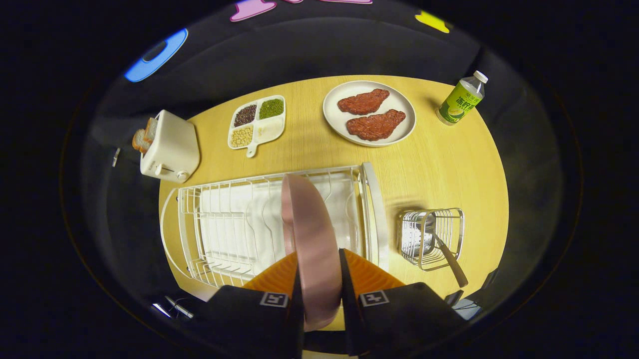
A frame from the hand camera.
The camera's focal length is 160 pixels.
Operator: If I'm looking through this camera, how far away is the spot at (229, 268)?
Robot: Roughly 11.2in.
Operator: What depth would a depth sensor at the camera report for the spot at (357, 187)?
Robot: Roughly 11.4in.
Operator: How much distance separates the camera from the spot at (431, 106)?
Robot: Roughly 12.3in.
Operator: How far are the spot at (294, 89) and the spot at (256, 236) from each other?
Robot: Roughly 16.7in.
Operator: Does the camera see the spot at (256, 236) from a shorter distance than the spot at (317, 294)?
Robot: No.
Operator: From this vantage point, how far off is the spot at (294, 89)?
Robot: Roughly 14.4in.
Operator: depth from camera for the spot at (378, 91)
Robot: Roughly 12.5in.
